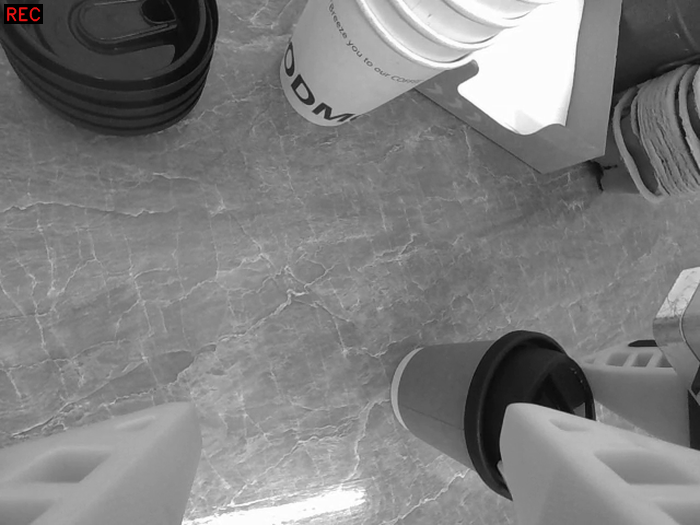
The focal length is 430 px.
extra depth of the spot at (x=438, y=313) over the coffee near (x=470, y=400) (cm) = 11
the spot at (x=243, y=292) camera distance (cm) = 25
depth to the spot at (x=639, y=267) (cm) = 47
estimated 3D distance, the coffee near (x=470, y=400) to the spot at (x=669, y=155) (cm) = 31
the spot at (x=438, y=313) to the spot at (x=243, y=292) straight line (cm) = 15
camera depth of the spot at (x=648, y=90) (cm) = 38
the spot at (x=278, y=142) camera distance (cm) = 27
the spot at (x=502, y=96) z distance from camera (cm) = 36
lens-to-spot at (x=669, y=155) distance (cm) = 37
